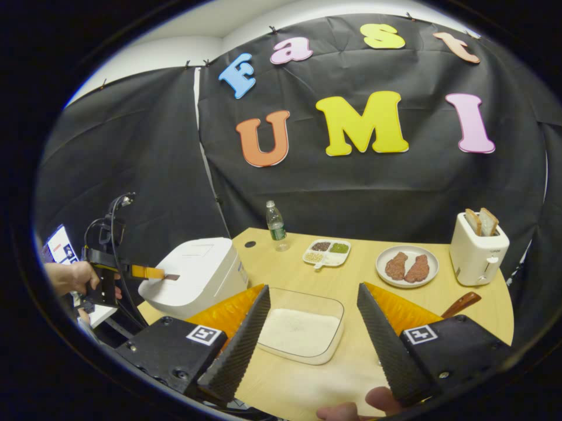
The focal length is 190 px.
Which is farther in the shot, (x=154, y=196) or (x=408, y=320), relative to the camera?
(x=154, y=196)

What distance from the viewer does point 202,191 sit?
43.33 inches

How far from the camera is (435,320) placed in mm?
60

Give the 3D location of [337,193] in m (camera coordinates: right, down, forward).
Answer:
(0.248, -0.085, 0.800)

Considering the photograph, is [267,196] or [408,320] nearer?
[408,320]

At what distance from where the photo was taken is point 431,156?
525mm

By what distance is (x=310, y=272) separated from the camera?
0.565 metres

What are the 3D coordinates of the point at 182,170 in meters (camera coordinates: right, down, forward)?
(-0.642, -0.291, 1.075)

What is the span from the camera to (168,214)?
1.107m

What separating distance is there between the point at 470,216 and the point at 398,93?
1.964 ft

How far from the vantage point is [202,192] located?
1.103 meters

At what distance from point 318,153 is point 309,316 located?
2.335 ft

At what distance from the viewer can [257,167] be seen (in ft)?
3.149

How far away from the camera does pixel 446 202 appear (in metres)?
0.535

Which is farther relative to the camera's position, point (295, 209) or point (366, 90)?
point (295, 209)

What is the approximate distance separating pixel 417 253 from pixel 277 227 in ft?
1.677

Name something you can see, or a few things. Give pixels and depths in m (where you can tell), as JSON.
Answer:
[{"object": "cooker", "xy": [197, 274], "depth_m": 0.353}, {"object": "water bottle", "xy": [274, 225]}, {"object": "wooden table", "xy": [355, 274], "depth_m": 0.499}, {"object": "wooden spoon handle", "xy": [461, 303]}]

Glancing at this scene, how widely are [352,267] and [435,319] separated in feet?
1.677
